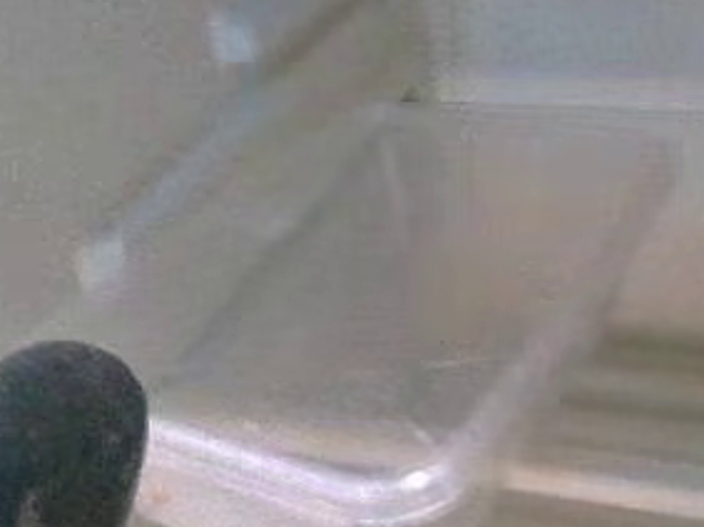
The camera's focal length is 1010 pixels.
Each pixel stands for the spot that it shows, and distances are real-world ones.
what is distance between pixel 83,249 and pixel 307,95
13.0 cm

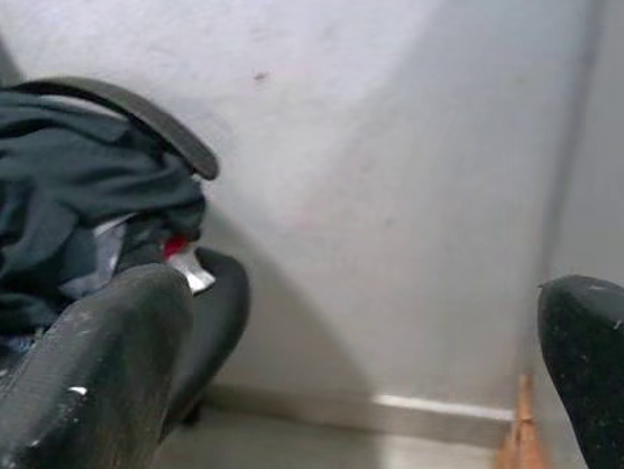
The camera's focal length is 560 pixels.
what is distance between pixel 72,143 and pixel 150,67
21.1 cm

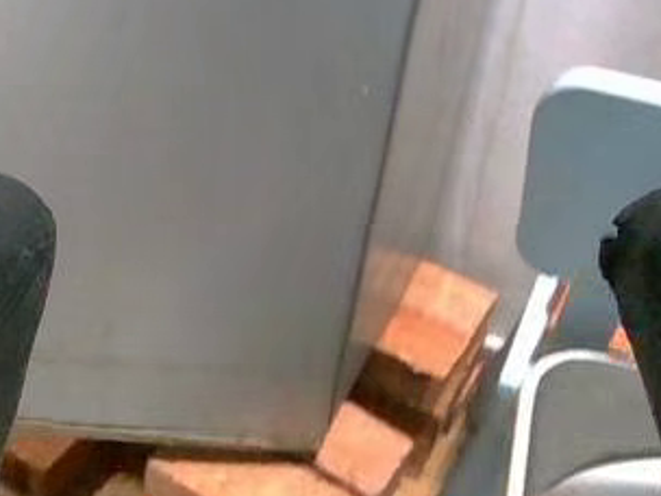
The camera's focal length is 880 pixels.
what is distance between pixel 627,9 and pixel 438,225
35.1 cm

